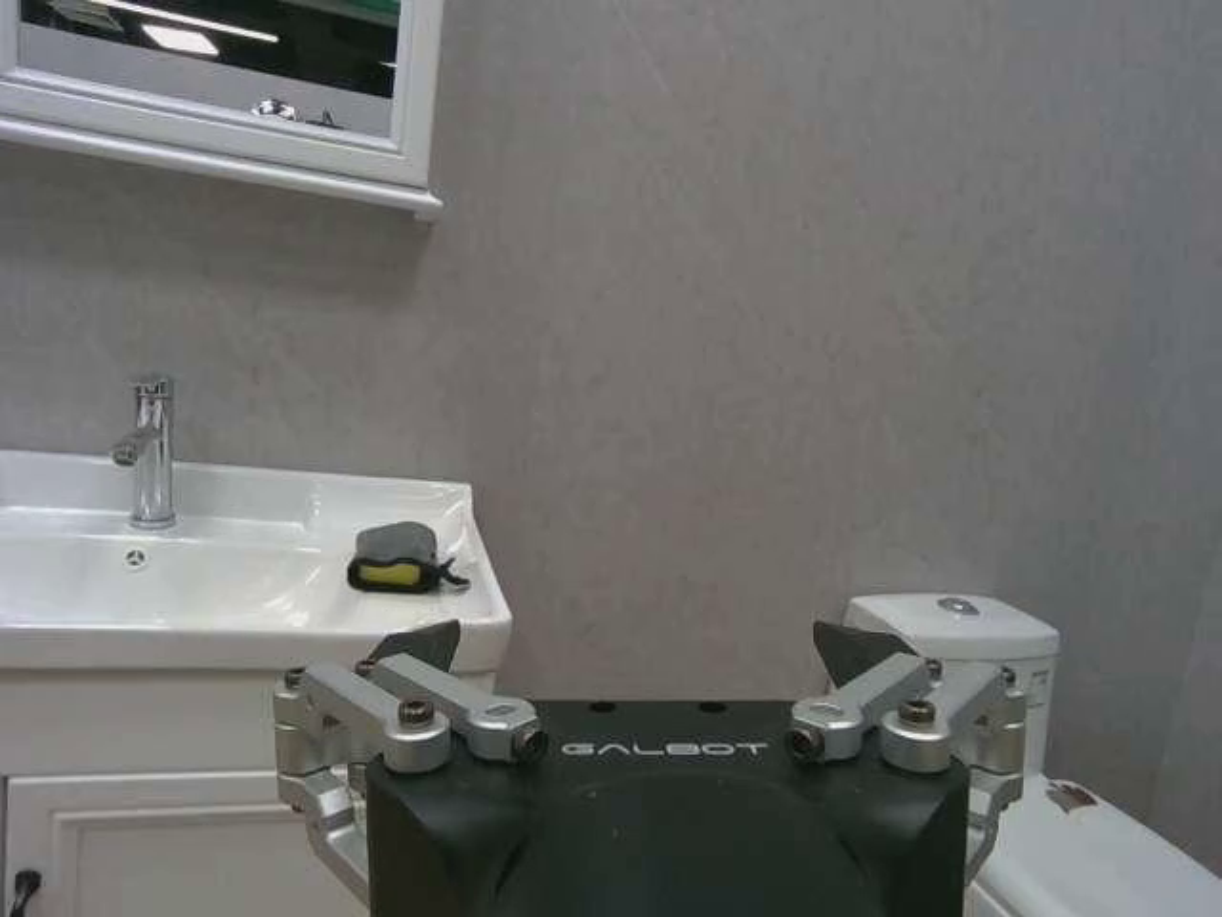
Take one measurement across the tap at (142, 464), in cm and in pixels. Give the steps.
Actual size ≈ 19.2 cm
Edge pixels: (141, 377), (143, 528)
Size in pixels = √((143 - 141)² + (528 - 377)²) = 151 px
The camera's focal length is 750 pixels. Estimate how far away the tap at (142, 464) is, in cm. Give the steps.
Depth = focal length · actual size / size in pixels = 750 · 19.2 / 151 = 95.4 cm
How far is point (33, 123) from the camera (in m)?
0.803
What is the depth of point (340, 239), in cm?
100.9
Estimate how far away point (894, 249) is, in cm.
123.6
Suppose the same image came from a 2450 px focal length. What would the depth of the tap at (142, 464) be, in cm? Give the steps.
Depth = focal length · actual size / size in pixels = 2450 · 19.2 / 151 = 311.5 cm
